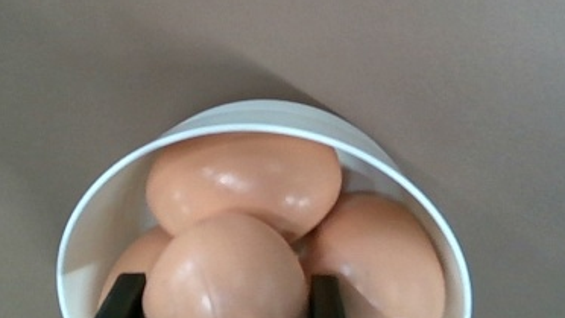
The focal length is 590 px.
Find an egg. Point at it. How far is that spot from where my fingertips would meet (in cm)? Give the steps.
Where the fingertips would meet: at (230, 308), depth ≈ 16.4 cm
Egg: at (281, 178), depth ≈ 16.4 cm
Forward = object depth - fingertip depth = 16.4 - 16.4 = 0.0 cm
Right of the fingertips ≈ 1.4 cm
Down from the fingertips ≈ -3.6 cm
Distance = √(forward² + right² + down²) = √(0.0² + 1.4² + (-3.6)²) = 3.9 cm
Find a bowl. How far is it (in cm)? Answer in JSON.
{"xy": [111, 213], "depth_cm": 18.1}
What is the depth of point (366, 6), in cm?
17.9
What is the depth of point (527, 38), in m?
0.179
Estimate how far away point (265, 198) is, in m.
0.164
